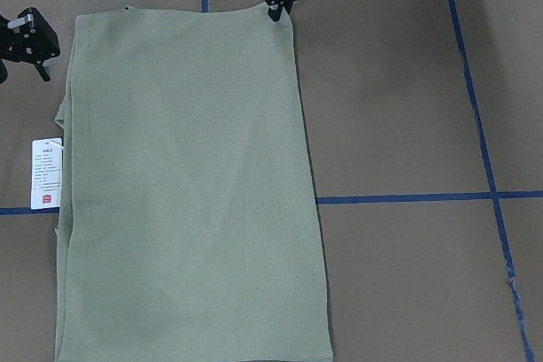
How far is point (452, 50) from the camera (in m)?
0.961
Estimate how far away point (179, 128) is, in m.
0.871
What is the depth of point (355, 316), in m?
0.780
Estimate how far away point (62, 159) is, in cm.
84.9
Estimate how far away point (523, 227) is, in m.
0.842
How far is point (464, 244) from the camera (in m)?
0.828
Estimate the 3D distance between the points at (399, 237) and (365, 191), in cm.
7.7
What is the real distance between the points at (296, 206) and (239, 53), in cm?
25.3
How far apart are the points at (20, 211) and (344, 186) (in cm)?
44.0
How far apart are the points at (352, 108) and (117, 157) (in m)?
0.347
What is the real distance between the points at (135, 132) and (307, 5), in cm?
34.1
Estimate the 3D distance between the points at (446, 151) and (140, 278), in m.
0.463
